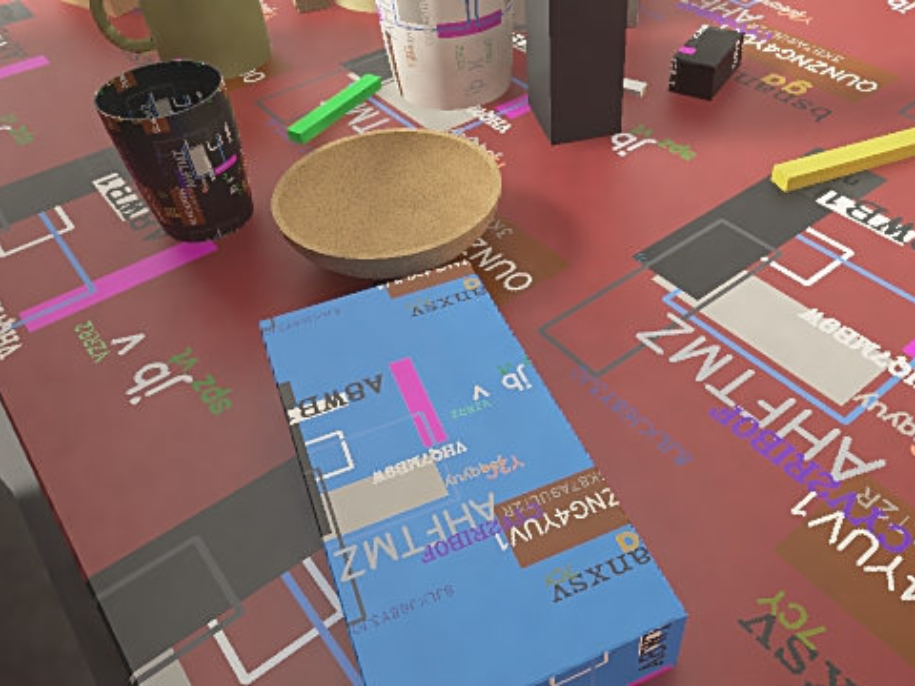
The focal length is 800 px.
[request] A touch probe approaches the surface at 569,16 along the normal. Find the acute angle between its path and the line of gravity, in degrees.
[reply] 90
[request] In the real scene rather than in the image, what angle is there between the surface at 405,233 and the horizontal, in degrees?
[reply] 0
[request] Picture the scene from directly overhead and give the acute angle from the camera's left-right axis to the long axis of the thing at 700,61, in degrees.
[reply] 56
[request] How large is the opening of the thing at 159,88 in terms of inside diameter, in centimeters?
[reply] 7
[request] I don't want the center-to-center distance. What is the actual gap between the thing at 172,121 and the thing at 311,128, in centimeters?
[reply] 6
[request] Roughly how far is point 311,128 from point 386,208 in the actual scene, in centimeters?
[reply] 12
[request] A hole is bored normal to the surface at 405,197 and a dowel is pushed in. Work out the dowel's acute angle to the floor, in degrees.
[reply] 58
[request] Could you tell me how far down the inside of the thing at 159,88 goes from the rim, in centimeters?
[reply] 8
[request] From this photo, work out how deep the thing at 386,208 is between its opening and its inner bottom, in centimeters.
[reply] 4
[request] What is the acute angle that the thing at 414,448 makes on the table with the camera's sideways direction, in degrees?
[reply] 70
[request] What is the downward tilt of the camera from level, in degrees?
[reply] 45
